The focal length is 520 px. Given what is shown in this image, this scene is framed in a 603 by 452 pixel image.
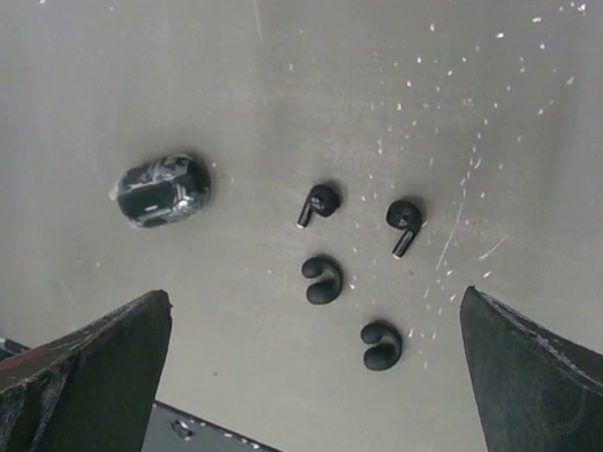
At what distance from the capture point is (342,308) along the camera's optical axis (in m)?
0.298

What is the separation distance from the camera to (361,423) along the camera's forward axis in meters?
0.312

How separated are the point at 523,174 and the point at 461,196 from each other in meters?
0.031

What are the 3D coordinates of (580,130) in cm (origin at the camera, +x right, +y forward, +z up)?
(12.1, 21.7, 4.1)

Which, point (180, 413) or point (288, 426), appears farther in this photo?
point (180, 413)

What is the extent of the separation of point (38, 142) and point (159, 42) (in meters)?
0.142

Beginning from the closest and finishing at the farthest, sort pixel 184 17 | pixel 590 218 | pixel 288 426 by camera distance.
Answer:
pixel 590 218 < pixel 184 17 < pixel 288 426

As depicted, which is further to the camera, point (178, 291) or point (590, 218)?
point (178, 291)

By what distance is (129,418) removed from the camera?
0.390ft

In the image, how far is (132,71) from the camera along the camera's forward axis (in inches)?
13.01

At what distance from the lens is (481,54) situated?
9.03 inches

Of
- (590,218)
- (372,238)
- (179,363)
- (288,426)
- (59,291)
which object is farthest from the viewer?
(59,291)

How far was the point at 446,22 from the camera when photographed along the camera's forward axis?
0.234 metres

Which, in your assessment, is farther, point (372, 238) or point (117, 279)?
point (117, 279)

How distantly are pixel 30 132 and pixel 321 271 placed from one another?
254 millimetres

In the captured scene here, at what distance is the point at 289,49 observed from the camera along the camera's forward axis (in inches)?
10.82

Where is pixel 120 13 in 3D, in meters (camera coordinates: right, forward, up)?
(-0.112, 0.324, 0.131)

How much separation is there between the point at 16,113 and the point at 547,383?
1.360 feet

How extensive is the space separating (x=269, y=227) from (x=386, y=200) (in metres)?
0.077

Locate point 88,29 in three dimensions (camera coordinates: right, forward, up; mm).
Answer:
(-137, 340, 127)

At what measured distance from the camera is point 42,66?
369mm

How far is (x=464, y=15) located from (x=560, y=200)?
3.71 inches

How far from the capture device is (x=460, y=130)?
0.793 feet
